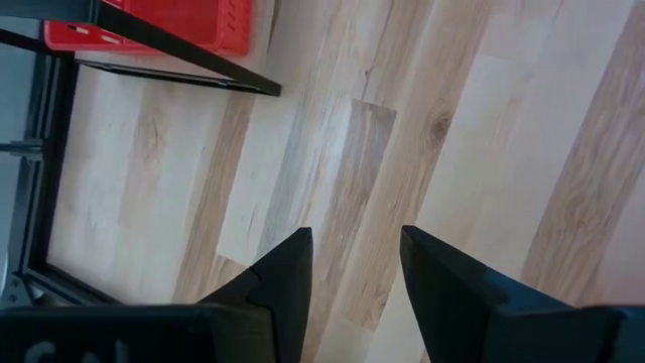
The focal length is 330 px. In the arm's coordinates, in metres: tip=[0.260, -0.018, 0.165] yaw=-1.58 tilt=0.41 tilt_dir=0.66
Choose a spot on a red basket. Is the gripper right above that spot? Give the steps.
Red basket: pixel (209, 21)
Where the gripper would land: (392, 200)
Offset right in the image ≈ -0.159 m
Offset up in the image ≈ 0.162 m
Image right, in the arm's axes = (cos(yaw), sin(yaw)) = (cos(-1.58), sin(-1.58)) = (-0.009, -1.000)
Image up, in the arm's axes = (-sin(yaw), cos(yaw)) = (1.000, -0.009)
Move = offset right × image right + offset up × image up = -0.159 × (-0.009, -1.000) + 0.162 × (1.000, -0.009) = (0.163, 0.158) m
Goal = tip + move = (0.260, -0.018) + (0.163, 0.158) = (0.423, 0.140) m
Length of the move = √(0.163² + 0.158²) = 0.227 m
Lined up (within 0.02 m)? 0.227 ≥ 0.02, so no
